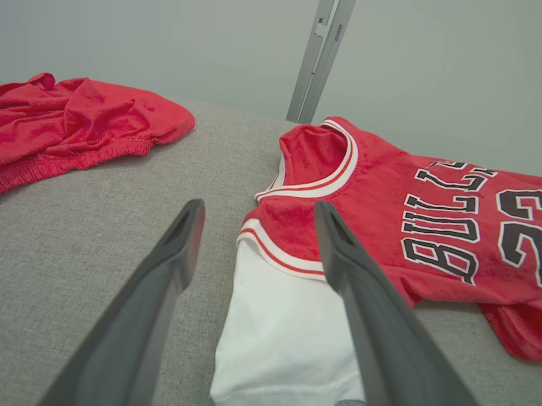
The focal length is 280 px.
How far are the spot at (x=147, y=373) and the spot at (x=118, y=147) from each other, in inches? Around 9.9 inches
Find the depth of the spot at (x=402, y=239). Report lengths in inches. Around 10.1 inches
how much farther is the spot at (x=438, y=321) compared to the spot at (x=147, y=373)
Report lengths in inches. Around 6.7 inches
